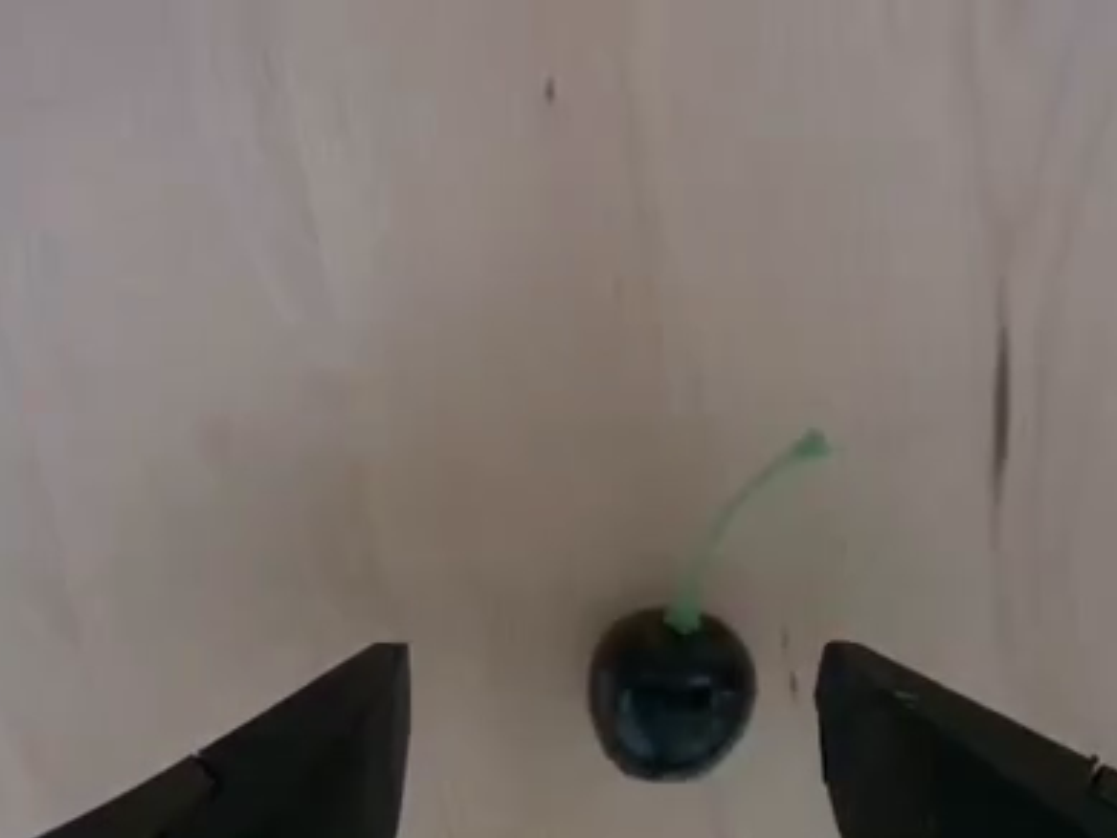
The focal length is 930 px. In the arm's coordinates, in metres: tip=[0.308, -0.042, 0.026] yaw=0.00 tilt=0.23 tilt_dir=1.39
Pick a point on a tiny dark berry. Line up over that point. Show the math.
Tiny dark berry: at (670, 693)
Spot straight below the gripper: (601, 641)
Gap right in the image ≈ 0.008 m
Gap up in the image ≈ -0.005 m
Image right, in the arm's axes = (cos(yaw), sin(yaw)) = (cos(0.00), sin(0.00)) = (1.000, 0.000)
Image up, in the arm's axes = (-sin(yaw), cos(yaw)) = (0.000, 1.000)
Move = gap right × image right + gap up × image up = 0.008 × (1.000, 0.000) + (-0.005) × (0.000, 1.000) = (0.008, -0.005) m
Target = tip + move = (0.308, -0.042) + (0.008, -0.005) = (0.316, -0.047) m
Distance to move = √(0.008² + (-0.005)²) = 0.009 m
Already lined up (within 0.02 m)? 0.009 < 0.02, so yes
